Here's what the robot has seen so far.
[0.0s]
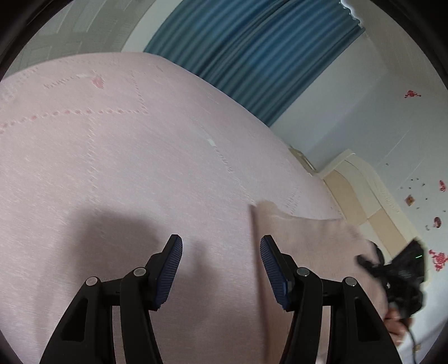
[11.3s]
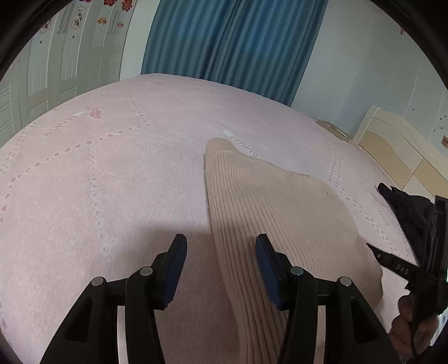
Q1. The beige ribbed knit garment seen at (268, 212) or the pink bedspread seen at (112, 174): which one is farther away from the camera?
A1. pink bedspread

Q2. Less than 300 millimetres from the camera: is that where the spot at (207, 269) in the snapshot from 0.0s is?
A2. Yes

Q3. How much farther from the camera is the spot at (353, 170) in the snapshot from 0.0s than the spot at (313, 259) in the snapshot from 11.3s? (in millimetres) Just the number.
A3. 1374

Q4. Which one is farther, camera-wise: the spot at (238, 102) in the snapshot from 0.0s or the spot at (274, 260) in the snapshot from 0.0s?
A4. spot at (238, 102) in the snapshot from 0.0s

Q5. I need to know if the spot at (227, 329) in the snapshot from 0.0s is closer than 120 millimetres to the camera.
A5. No

